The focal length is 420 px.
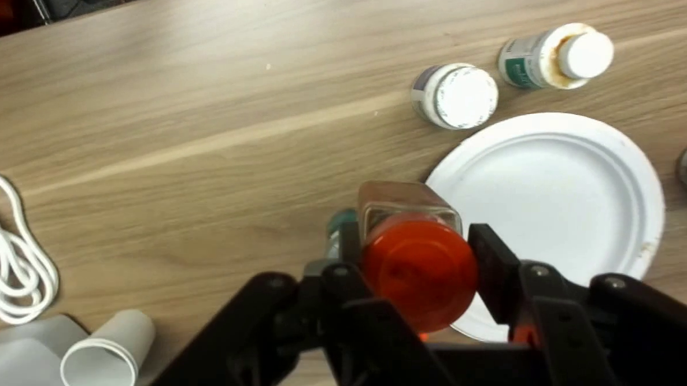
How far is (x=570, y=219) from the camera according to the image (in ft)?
1.279

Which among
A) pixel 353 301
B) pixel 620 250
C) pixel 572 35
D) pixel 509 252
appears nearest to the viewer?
pixel 353 301

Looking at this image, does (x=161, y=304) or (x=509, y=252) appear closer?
(x=509, y=252)

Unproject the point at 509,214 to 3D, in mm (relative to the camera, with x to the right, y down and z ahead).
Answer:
(151, 19, 388)

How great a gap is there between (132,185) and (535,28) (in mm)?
370

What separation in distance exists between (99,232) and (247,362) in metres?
0.363

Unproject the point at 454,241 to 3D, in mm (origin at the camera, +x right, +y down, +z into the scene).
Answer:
(39, 17, 150)

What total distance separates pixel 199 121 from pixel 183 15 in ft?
0.280

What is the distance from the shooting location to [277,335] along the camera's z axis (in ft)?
0.372

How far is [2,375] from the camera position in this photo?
0.369 metres

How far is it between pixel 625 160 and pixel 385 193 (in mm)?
263

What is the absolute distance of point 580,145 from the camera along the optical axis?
14.15 inches

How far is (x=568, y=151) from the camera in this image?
1.205 ft

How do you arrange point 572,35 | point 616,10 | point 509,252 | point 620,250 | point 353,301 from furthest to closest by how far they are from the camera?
point 620,250, point 616,10, point 572,35, point 509,252, point 353,301

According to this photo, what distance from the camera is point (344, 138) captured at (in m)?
0.370

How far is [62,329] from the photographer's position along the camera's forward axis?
0.404 m

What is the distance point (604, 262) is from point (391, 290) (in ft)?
1.102

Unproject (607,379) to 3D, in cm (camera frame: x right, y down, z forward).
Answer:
(4.7, 3.3, 7.6)

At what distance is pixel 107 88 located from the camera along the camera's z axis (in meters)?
0.359

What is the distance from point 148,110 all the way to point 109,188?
0.082m

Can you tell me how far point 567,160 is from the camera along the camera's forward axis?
373 mm

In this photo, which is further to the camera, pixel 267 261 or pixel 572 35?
pixel 267 261
